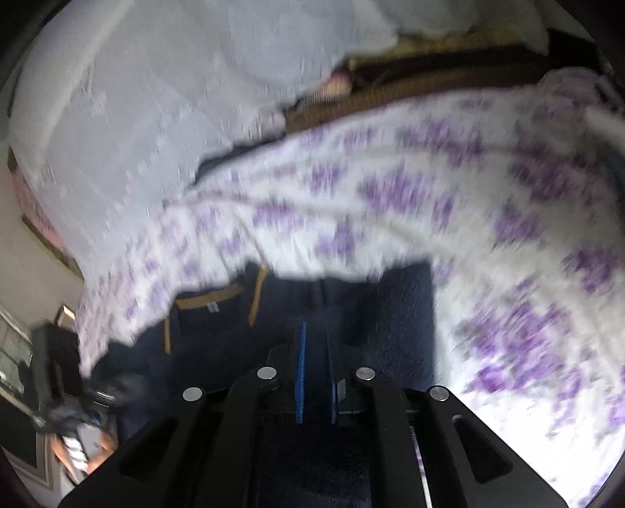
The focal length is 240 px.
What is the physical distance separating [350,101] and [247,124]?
0.779ft

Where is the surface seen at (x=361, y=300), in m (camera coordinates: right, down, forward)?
(0.032, 0.022, 0.154)

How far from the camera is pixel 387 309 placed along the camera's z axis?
0.140 meters

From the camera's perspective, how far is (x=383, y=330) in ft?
0.441

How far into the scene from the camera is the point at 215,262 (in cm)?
30.0

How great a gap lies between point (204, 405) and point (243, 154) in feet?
1.916

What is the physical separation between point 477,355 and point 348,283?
102 mm

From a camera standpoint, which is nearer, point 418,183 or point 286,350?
point 286,350

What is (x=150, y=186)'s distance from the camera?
1.952 ft

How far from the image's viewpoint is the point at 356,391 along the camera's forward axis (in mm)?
75

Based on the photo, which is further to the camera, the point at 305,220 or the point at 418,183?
the point at 305,220

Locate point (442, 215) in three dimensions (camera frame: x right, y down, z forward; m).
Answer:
(0.104, -0.041, 0.170)

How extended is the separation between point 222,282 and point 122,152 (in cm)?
62.8

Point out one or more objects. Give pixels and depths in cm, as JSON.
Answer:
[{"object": "cardigan", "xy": [391, 313], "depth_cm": 13.7}]

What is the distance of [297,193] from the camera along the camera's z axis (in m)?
0.281

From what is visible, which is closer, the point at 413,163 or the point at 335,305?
the point at 335,305

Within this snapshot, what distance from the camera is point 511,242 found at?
12.7 centimetres

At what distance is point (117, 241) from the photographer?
709 mm
